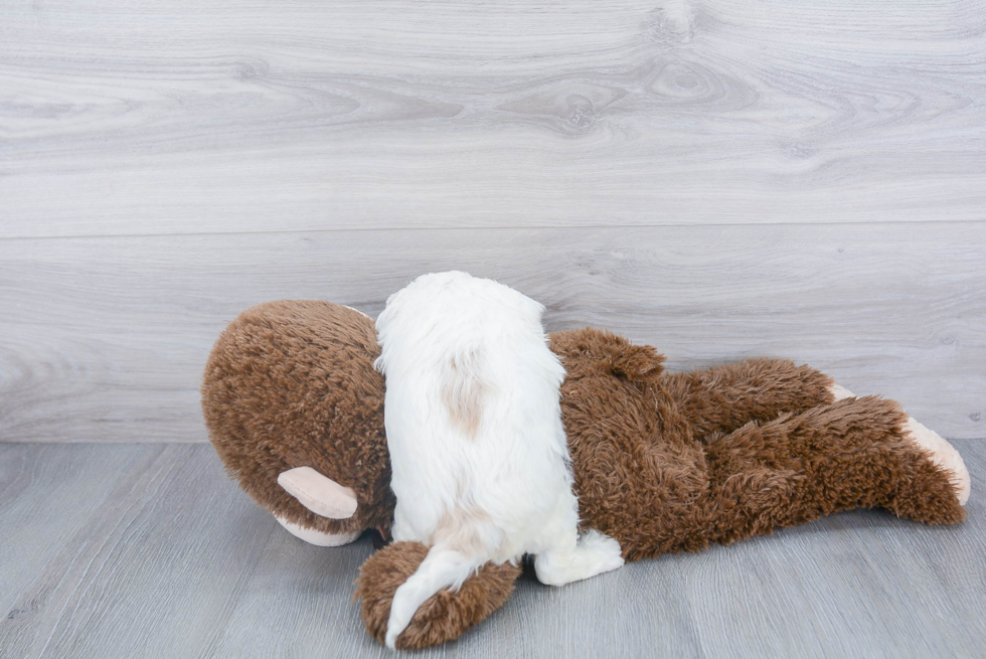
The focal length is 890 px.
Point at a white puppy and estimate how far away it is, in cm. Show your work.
Pixel: (479, 438)
Edges: (446, 275), (500, 561)
Apparent span = √((500 − 446)² + (561 − 275)²) = 291 px
True span ≈ 22.9 cm
Depth = focal length × true span / apparent span = 890 × 22.9 / 291 = 70.0 cm
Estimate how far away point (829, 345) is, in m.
0.905
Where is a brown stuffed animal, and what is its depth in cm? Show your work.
Pixel: (613, 429)
Edges: (208, 429), (963, 471)
Apparent span = √((963 − 208)² + (471 − 429)²) = 756 px
True span ≈ 64.4 cm
Depth = focal length × true span / apparent span = 890 × 64.4 / 756 = 75.8 cm
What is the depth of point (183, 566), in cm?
78.0
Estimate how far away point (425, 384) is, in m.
0.695
